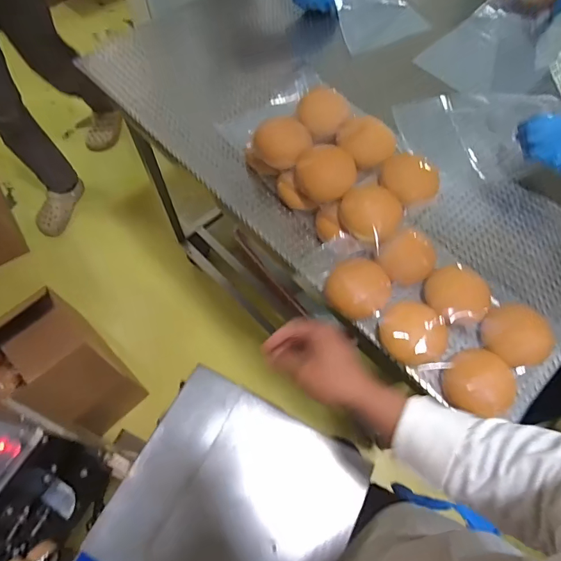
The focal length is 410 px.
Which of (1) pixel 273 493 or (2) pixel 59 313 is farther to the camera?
(2) pixel 59 313

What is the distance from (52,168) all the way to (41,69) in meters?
0.36

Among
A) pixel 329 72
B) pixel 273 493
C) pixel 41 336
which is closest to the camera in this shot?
pixel 273 493

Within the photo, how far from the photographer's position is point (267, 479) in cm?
56.9

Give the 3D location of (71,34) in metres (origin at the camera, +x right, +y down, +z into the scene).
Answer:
(-1.037, -1.217, 2.134)

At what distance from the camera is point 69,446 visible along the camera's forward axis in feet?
1.86

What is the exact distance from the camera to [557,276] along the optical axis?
66.0 cm

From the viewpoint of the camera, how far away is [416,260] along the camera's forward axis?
626mm

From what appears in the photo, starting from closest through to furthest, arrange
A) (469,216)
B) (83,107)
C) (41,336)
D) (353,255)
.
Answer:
1. (353,255)
2. (469,216)
3. (41,336)
4. (83,107)

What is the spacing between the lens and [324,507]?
22.58 inches

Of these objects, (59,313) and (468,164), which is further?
(59,313)

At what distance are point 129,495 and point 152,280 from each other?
1210 millimetres

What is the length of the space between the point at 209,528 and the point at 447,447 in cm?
36.3

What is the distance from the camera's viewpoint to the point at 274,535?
53.7 cm

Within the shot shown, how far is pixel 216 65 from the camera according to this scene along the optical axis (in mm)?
1345

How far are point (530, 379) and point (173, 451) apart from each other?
0.53 meters

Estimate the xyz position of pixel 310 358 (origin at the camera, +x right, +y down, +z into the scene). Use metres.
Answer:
(0.036, 0.091, 0.465)

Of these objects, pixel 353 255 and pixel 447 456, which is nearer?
pixel 447 456

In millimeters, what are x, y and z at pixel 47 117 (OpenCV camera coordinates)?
(-959, -669, 1757)

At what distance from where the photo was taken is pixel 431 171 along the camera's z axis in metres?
0.69

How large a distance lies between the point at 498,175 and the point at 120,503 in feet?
2.71

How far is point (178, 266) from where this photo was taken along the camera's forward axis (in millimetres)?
1727

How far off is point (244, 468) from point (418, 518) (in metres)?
0.24
